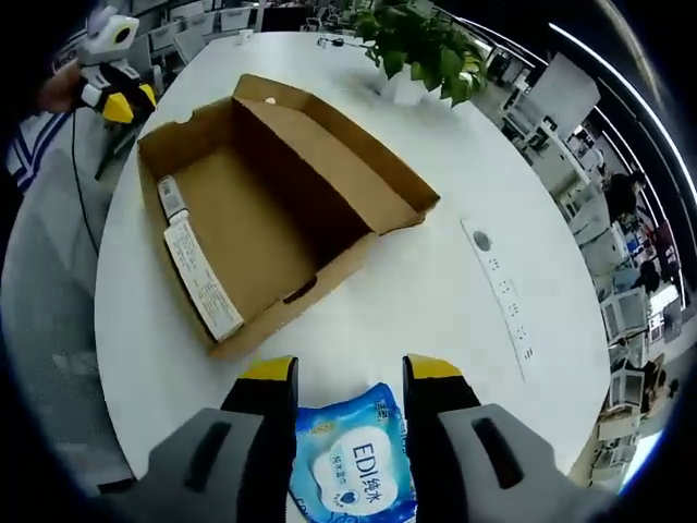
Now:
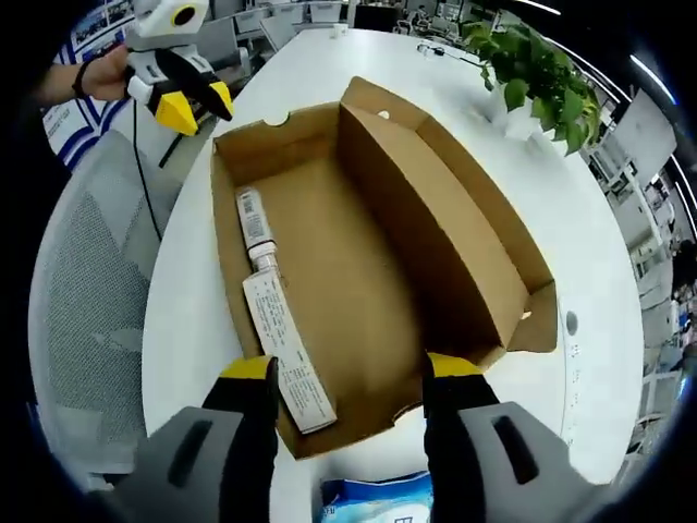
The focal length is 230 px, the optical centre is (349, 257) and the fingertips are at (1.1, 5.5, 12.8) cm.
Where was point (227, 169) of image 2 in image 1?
[149, 165]
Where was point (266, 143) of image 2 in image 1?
[177, 138]
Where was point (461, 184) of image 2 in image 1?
[341, 143]
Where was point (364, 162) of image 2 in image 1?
[253, 138]
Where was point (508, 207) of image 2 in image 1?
[384, 150]
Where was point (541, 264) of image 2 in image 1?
[423, 186]
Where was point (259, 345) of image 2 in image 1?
[177, 273]
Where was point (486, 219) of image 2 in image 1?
[366, 164]
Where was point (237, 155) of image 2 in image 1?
[157, 151]
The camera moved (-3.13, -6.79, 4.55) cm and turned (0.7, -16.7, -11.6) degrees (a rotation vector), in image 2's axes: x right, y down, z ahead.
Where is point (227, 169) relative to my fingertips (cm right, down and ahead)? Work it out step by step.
Same point in image 1: (149, 165)
Lens distortion: too large to triangulate
Estimated depth ~ 23.0 cm
Right of the camera ~ -14.5 cm
Down from the camera ~ -10.4 cm
From the fingertips = (right, down, depth) - fingertips = (-14.5, -10.4, 23.0) - (1.1, 5.5, 12.8) = (-15.6, -15.9, 10.2) cm
Would closing now pinch that exact spot? no
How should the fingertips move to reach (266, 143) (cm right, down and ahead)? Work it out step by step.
Same point in image 1: (177, 138)
Lens distortion: too large to triangulate
Estimated depth ~ 22.9 cm
Right of the camera ~ -9.6 cm
Down from the camera ~ -13.1 cm
From the fingertips = (right, down, depth) - fingertips = (-9.6, -13.1, 22.9) - (1.1, 5.5, 12.8) = (-10.7, -18.6, 10.1) cm
Would closing now pinch that exact spot? no
